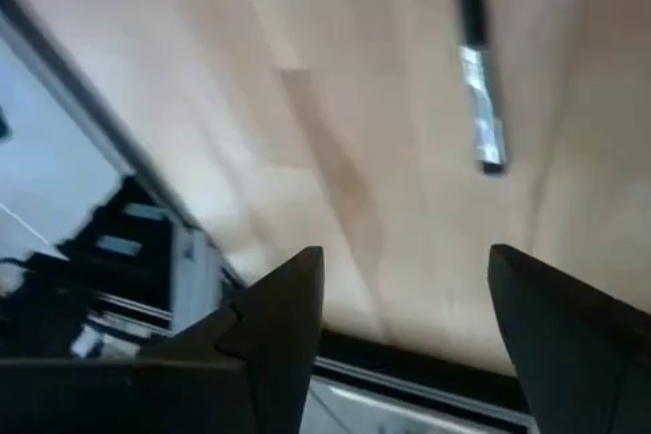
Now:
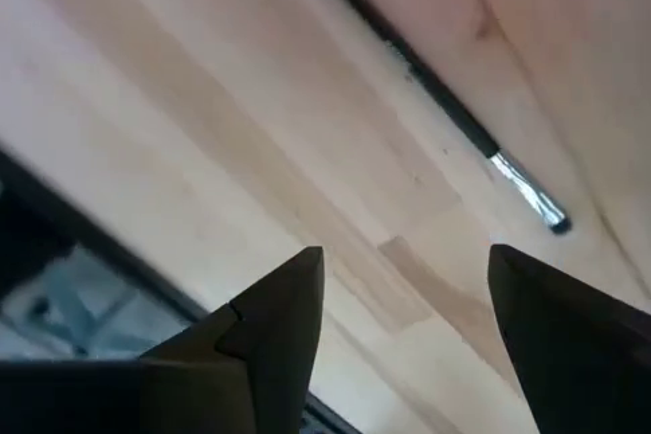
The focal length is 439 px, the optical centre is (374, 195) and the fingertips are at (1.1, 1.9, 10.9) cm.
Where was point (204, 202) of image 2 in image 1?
out of view
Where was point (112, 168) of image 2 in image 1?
out of view
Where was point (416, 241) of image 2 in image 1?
[328, 91]
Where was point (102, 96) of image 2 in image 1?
out of view
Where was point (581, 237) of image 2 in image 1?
[507, 185]
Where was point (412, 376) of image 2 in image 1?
[266, 205]
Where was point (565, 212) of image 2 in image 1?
[509, 157]
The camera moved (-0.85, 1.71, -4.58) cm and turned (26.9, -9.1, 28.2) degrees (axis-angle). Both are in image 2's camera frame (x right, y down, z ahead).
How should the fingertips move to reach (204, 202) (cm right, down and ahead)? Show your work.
In image 1: out of view, so can't triangulate
Estimated depth ~ 18.8 cm
Right of the camera = (x - centre x) * depth / focal length = (204 - 374) * 18.8 / 439 = -7.3 cm
Down from the camera = (y - centre y) * depth / focal length = (202 - 195) * 18.8 / 439 = 0.3 cm
From the fingertips = (right, down, depth) - fingertips = (-7.3, 0.3, 18.8) - (1.1, 1.9, 10.9) = (-8.4, -1.6, 7.9) cm
Between the fingers? no
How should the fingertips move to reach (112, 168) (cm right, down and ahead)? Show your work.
In image 1: out of view, so can't triangulate
Estimated depth ~ 18.3 cm
Right of the camera = (x - centre x) * depth / focal length = (112 - 374) * 18.3 / 439 = -10.9 cm
Down from the camera = (y - centre y) * depth / focal length = (168 - 195) * 18.3 / 439 = -1.1 cm
From the fingertips = (right, down, depth) - fingertips = (-10.9, -1.1, 18.3) - (1.1, 1.9, 10.9) = (-12.0, -3.0, 7.4) cm
Between the fingers? no
